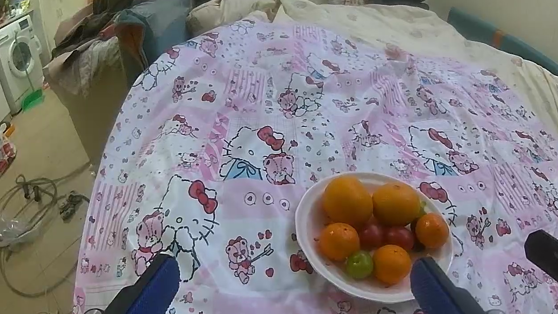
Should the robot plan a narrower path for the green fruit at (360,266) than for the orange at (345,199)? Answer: yes
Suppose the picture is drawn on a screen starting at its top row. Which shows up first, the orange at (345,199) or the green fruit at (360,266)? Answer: the orange
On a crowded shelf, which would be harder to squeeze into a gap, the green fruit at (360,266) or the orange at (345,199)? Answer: the orange
